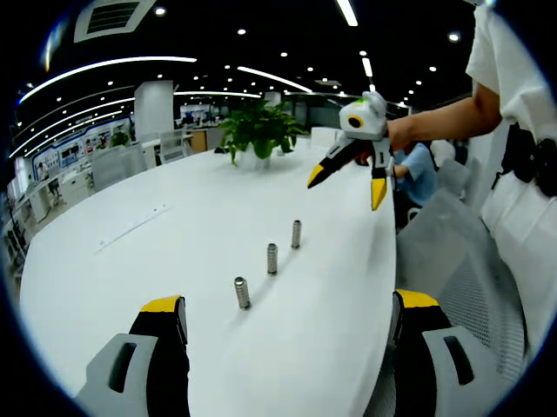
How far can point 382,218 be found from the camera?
17.92 inches

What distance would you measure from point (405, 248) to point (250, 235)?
340 millimetres

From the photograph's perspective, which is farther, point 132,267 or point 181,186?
point 181,186

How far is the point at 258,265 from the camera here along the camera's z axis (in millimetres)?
303

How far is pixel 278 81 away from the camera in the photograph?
5073 mm

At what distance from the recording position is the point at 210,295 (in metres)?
0.238

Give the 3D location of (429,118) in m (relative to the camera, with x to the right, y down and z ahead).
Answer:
(0.286, -0.187, 0.248)

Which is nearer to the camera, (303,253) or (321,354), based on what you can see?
(321,354)

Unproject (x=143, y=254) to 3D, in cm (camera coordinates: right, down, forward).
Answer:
(-29.4, 8.9, 28.8)

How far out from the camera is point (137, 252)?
29.1cm

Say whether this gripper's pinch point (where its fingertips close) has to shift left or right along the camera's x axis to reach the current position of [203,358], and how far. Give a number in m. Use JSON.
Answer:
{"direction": "left", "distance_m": 0.102}

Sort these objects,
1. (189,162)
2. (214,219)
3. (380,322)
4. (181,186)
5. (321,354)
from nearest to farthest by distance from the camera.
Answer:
(321,354) < (380,322) < (214,219) < (181,186) < (189,162)

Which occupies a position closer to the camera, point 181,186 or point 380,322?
point 380,322

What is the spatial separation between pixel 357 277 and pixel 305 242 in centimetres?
12.6

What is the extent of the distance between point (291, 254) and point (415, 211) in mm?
924

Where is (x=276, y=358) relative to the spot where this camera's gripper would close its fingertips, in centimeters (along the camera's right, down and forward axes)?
(-1.5, 11.2, 4.9)

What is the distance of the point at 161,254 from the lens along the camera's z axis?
299mm

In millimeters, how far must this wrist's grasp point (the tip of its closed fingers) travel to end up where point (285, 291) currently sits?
154

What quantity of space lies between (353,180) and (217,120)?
623.8 cm

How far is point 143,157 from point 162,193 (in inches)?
34.63

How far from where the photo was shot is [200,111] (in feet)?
17.163

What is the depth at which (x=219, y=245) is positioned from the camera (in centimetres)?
34.1

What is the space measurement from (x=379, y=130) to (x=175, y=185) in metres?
0.686

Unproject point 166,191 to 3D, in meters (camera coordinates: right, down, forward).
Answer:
(-0.431, -0.074, 0.563)

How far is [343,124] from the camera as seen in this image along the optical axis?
29.4 centimetres

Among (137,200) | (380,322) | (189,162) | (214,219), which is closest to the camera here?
(380,322)

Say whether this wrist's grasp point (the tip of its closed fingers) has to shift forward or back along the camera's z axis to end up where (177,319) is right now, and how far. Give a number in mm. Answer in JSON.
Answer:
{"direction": "back", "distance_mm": 48}
